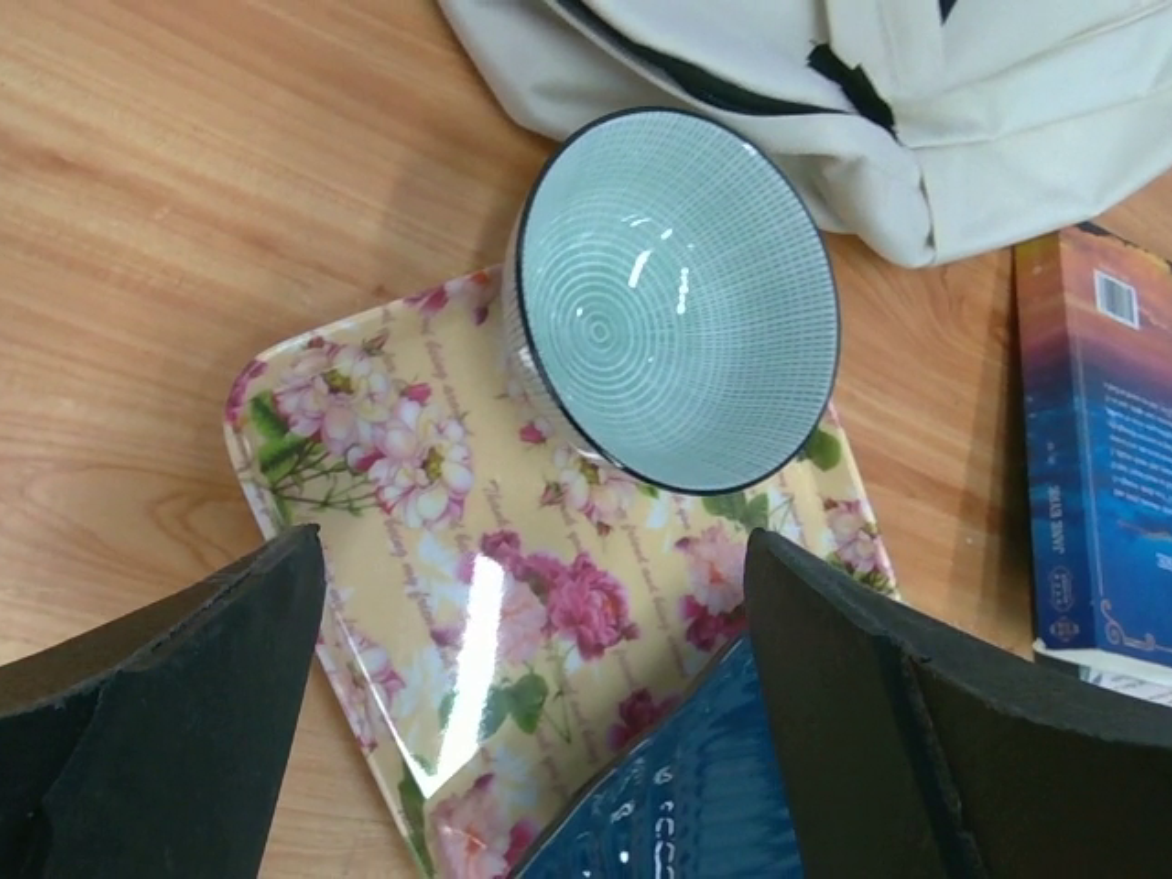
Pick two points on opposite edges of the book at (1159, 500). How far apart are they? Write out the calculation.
Physical size ≈ 20.7 cm
Edge pixels: (1146, 252), (1169, 685)
Apparent size = √((1169 − 1146)² + (685 − 252)²) = 434 px
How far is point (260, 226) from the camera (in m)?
0.23
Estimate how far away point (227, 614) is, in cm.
10.1
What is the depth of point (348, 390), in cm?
24.0
